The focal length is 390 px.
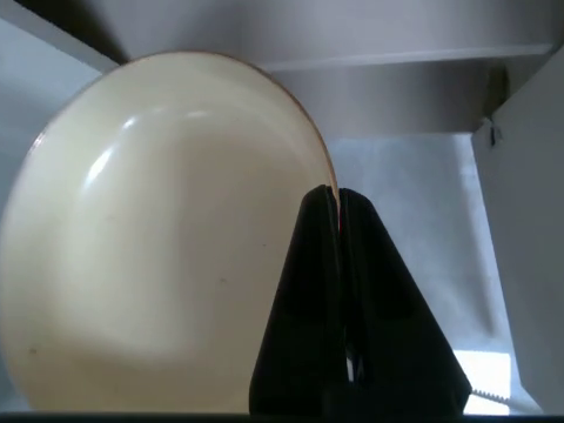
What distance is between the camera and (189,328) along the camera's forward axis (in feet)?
0.900

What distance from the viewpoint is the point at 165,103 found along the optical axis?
27.6 cm

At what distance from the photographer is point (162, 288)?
29.0cm

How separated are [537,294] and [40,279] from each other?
21.04 inches

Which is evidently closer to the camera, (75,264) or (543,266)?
(75,264)

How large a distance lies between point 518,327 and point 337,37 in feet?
1.631

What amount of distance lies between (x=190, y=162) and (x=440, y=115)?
0.481 m

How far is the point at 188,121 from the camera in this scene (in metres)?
0.280

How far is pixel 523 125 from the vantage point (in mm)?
418

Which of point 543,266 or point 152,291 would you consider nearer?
point 152,291

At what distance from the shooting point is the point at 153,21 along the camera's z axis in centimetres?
41.7

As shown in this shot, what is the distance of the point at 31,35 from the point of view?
0.291m

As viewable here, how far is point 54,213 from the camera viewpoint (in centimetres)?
29.4

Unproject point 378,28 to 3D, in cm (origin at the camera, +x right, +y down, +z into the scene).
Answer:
(9.4, -17.7, 36.2)

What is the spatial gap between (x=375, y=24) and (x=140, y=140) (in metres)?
0.245

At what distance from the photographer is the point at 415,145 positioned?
0.745 m

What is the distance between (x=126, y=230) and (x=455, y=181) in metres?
0.623

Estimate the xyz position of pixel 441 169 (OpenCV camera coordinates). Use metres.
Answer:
(0.312, -0.082, 0.728)

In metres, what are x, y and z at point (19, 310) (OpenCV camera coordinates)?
(-0.179, 0.068, 0.271)

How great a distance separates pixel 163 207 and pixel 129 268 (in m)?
0.054
